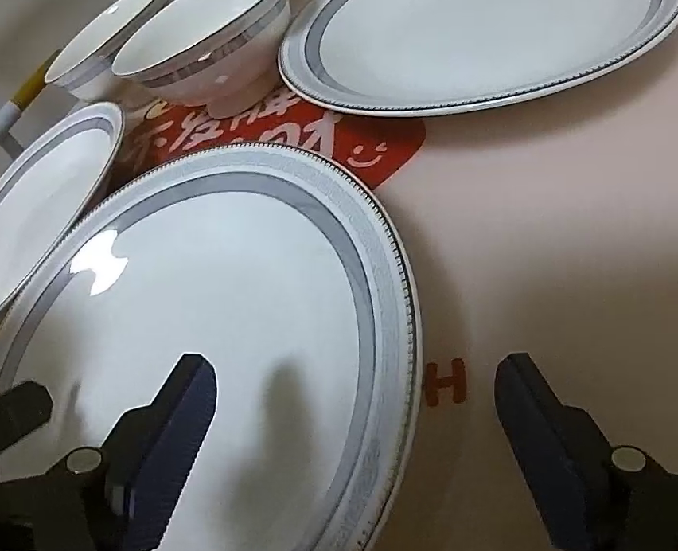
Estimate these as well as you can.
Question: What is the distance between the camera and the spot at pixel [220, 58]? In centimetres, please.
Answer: 20.7 cm

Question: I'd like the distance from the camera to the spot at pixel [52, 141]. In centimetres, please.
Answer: 31.7 cm

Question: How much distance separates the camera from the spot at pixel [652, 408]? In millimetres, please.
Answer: 101 mm

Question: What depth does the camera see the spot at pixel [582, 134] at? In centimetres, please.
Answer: 15.5 cm

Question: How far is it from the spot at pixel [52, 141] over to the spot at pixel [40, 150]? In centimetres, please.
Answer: 1.3 cm

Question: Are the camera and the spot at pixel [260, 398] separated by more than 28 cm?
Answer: no

